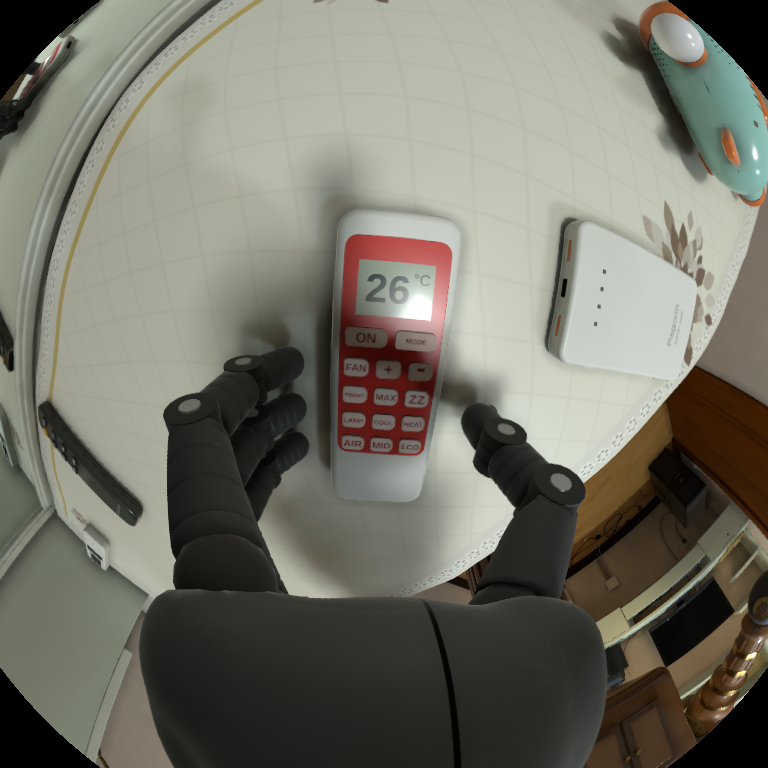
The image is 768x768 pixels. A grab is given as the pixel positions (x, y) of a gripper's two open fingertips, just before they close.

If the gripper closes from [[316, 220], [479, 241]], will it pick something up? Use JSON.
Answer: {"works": false, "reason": "off_balance"}

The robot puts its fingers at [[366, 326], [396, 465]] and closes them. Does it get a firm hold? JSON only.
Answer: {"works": false, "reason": "too_narrow"}

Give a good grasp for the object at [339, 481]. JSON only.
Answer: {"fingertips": [[310, 366], [459, 377]]}

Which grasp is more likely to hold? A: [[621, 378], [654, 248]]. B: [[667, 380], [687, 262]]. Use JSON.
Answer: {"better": "A", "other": "slips"}

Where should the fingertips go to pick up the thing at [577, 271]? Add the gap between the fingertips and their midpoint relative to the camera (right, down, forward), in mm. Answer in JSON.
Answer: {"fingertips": [[615, 380], [641, 238]], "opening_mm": 90, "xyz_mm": [147, -44, 121]}

